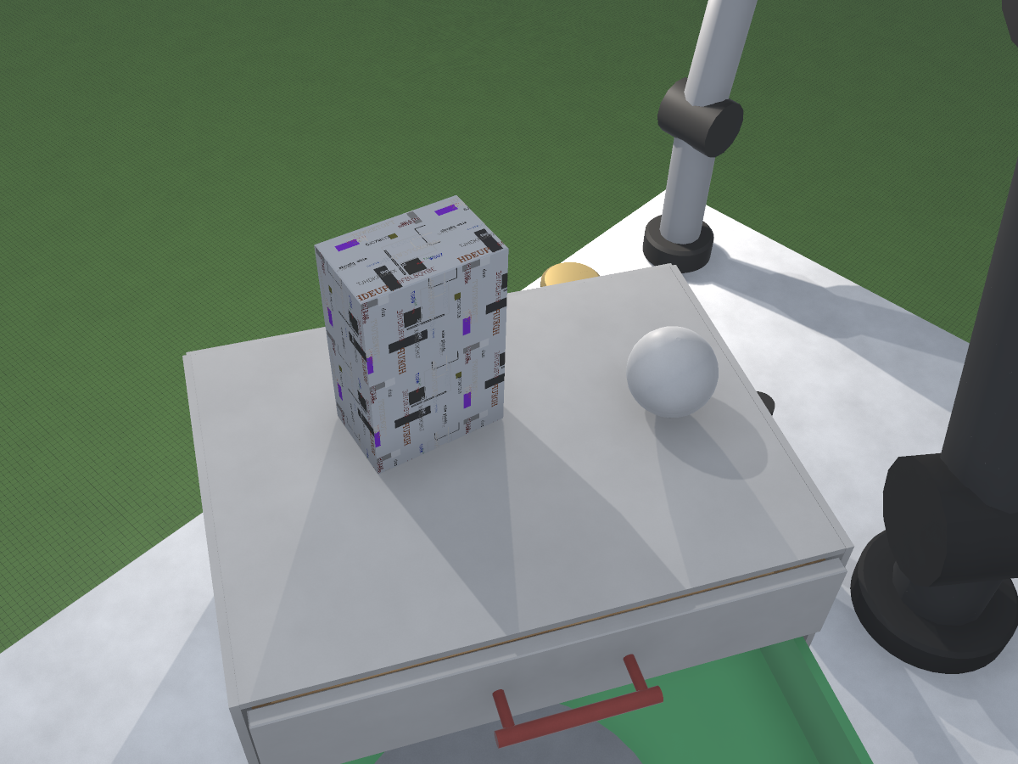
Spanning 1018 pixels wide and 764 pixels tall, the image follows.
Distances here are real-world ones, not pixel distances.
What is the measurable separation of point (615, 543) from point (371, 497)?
0.170 m

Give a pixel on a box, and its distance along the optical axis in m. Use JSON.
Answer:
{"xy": [416, 329], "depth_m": 0.666}

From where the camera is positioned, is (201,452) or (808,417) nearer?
(201,452)

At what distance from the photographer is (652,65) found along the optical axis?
3.047 metres

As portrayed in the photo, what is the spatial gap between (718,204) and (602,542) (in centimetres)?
201.8

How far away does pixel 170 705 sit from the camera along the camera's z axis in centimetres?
90.5

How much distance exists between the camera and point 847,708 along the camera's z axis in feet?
3.012

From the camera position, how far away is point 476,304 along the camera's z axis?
68.2 cm

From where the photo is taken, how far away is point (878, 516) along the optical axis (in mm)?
1063

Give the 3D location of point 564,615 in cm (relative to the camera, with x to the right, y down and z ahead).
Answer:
(3.5, 14.7, 66.7)

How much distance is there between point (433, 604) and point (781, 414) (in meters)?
0.605

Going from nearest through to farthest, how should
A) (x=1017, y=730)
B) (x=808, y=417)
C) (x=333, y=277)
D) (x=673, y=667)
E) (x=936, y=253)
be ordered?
(x=333, y=277)
(x=673, y=667)
(x=1017, y=730)
(x=808, y=417)
(x=936, y=253)

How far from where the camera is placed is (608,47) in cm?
311.5

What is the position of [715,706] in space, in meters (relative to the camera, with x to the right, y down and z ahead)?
(0.159, 0.249, 0.812)

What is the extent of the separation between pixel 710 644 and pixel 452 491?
0.205m

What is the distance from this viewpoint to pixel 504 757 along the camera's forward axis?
30.48 inches

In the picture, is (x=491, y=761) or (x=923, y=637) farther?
(x=923, y=637)

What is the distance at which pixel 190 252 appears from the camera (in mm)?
2419
